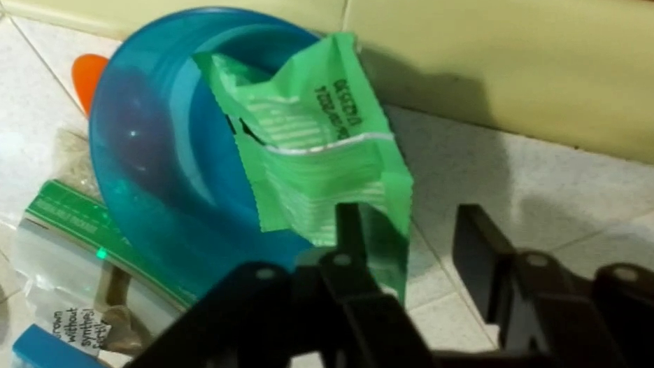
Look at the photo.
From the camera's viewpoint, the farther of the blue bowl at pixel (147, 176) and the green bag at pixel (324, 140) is the blue bowl.
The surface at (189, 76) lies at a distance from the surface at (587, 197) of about 6.7 in.
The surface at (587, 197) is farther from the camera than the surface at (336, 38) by 2.6 in.
